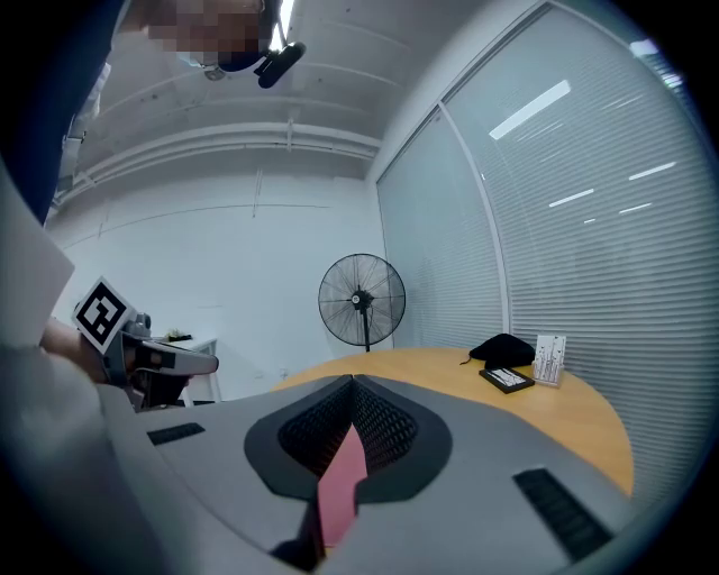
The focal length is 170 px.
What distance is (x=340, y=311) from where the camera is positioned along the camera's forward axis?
1.391m

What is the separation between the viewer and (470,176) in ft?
2.420

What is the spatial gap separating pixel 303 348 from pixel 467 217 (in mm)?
1644

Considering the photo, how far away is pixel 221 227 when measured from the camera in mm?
1374

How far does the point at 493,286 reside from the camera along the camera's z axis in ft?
2.307

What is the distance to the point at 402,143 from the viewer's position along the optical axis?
3.890 feet

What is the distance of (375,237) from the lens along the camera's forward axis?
1.753m

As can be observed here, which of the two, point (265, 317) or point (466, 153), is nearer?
point (466, 153)

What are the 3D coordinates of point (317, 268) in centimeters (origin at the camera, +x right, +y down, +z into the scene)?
(-40.6, -21.7, 164.9)

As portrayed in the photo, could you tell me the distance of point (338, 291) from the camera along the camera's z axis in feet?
4.628

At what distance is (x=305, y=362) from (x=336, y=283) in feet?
2.681

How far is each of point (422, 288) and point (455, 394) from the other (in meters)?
0.887

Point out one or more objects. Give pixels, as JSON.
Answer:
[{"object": "table", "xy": [563, 411]}]

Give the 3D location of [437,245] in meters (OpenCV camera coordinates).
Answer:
(0.522, -0.299, 1.037)

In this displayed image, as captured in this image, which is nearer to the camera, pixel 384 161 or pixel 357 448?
pixel 357 448

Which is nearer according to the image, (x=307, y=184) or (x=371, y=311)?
(x=371, y=311)

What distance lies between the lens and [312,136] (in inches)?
53.08

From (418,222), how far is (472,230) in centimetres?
47.0
